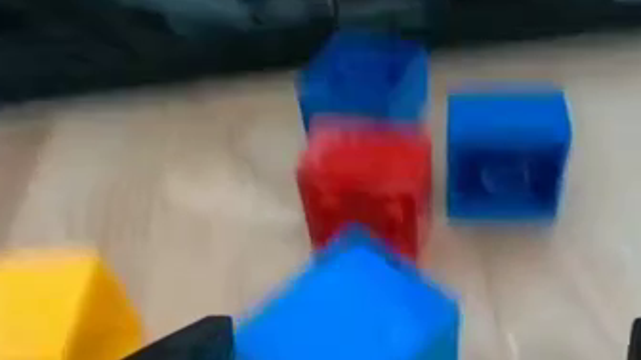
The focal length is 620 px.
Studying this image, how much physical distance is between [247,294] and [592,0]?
0.164 m

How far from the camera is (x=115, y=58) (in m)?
0.235

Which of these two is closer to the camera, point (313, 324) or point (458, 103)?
point (313, 324)

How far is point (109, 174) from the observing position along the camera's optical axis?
0.703ft

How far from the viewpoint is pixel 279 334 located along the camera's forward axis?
0.389 feet

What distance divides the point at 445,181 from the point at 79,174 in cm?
12.3

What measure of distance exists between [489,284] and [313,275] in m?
0.056

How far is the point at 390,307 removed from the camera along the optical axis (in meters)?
0.120

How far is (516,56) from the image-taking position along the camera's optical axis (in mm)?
234

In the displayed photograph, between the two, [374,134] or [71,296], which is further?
[374,134]

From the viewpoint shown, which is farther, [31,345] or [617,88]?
[617,88]

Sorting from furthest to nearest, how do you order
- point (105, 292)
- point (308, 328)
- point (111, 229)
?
1. point (111, 229)
2. point (105, 292)
3. point (308, 328)

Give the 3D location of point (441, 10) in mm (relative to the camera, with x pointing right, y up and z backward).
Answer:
(44, 61, -227)

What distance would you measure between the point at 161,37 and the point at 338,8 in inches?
2.52

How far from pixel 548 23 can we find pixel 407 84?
0.251 ft

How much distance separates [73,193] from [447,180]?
0.122 m

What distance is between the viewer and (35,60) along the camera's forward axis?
0.239 metres

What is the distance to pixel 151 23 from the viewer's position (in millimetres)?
226

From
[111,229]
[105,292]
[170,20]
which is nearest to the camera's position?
[105,292]

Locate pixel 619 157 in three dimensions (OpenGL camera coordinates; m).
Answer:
(0.093, 0.007, -0.187)

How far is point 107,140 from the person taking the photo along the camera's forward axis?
0.751 ft

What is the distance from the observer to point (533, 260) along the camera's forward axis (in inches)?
6.41

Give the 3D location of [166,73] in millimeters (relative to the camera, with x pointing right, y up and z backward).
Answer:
(-56, 39, -239)
